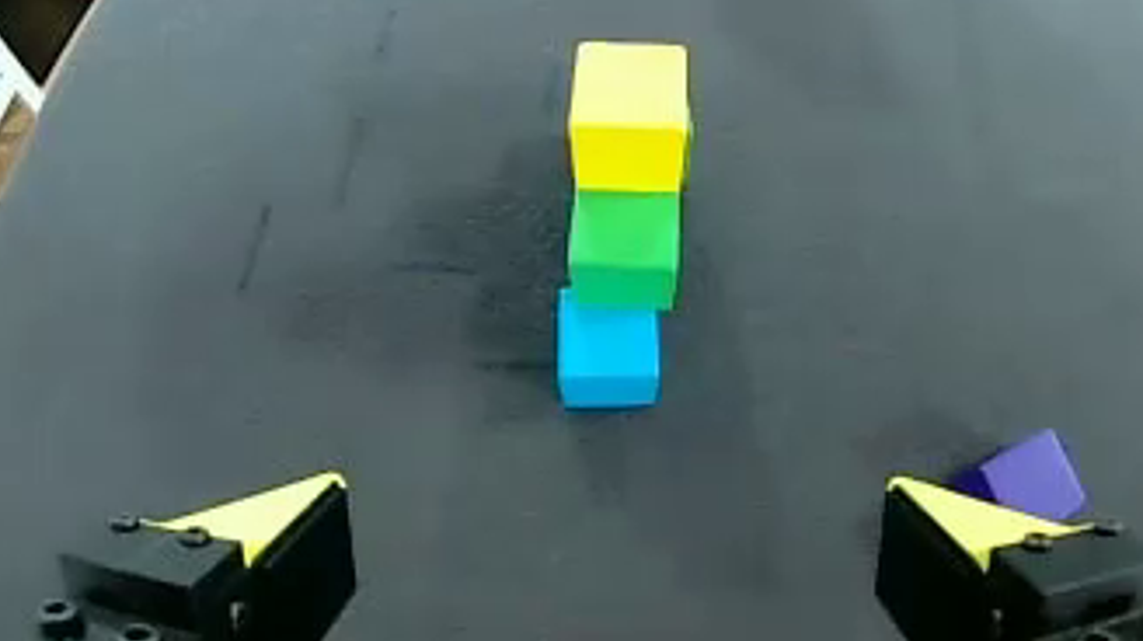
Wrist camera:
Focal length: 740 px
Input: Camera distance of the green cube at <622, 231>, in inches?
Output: 8.1 inches
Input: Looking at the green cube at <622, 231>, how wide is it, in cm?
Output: 3.0 centimetres
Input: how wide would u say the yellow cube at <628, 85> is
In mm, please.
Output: 31 millimetres
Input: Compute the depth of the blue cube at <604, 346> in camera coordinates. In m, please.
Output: 0.219 metres
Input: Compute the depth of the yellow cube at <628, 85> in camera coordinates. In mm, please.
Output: 196 millimetres
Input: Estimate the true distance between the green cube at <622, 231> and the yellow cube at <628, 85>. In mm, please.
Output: 41 millimetres
